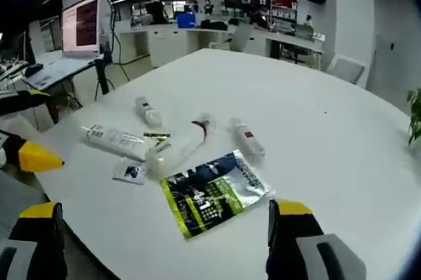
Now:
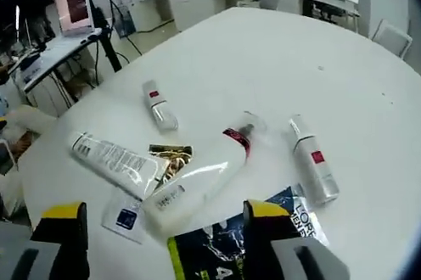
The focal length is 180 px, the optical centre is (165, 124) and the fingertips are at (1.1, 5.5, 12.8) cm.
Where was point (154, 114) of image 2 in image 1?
[146, 116]
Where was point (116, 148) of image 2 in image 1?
[122, 133]
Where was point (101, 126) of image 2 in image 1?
[104, 123]
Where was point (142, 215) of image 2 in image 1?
[143, 168]
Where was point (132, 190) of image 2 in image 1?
[136, 156]
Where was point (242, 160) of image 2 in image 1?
[202, 139]
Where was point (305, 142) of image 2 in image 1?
[241, 128]
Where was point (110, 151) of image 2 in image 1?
[118, 134]
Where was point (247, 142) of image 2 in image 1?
[205, 128]
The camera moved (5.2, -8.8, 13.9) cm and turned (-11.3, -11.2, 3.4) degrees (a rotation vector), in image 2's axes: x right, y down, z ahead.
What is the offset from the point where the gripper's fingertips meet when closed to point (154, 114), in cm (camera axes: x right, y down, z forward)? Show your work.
In image 1: (146, 116)
Lens distortion: small
With the camera's turn undone = (146, 116) rotated by (11.3, 11.2, -3.4) degrees = (180, 80)
Parallax in y = 80 - 114 = -34 px
Pixels from centre = 80 - 124 = -44 px
Depth = (focal length × move down - pixels from centre × move ahead) / parallax = (180 × (-8.8) - (-44) × 13.9) / (-34) = (-1584 - (-611.6)) / (-34) = -972.4 / (-34) = 28.6 cm
Right of the camera ≈ -1.7 cm
Down from the camera ≈ -1.4 cm
Offset = (right, down, depth) - fingertips = (-1.7, -1.4, 28.6) - (1.1, 5.5, 12.8) = (-2.8, -6.9, 15.8) cm
Would closing now pinch that exact spot? no
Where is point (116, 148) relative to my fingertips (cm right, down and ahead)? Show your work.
In image 1: (122, 133)
Lens distortion: small
With the camera's turn undone = (122, 133) rotated by (11.3, 11.2, -3.4) degrees = (157, 99)
Parallax in y = 99 - 148 = -49 px
Pixels from centre = 99 - 124 = -25 px
Depth = (focal length × move down - pixels from centre × move ahead) / parallax = (180 × (-8.8) - (-25) × 13.9) / (-49) = (-1584 - (-347.5)) / (-49) = -1236.5 / (-49) = 25.2 cm
Right of the camera ≈ -7.0 cm
Down from the camera ≈ 3.6 cm
Offset = (right, down, depth) - fingertips = (-7.0, 3.6, 25.2) - (1.1, 5.5, 12.8) = (-8.1, -1.9, 12.4) cm
Would closing now pinch that exact spot? no
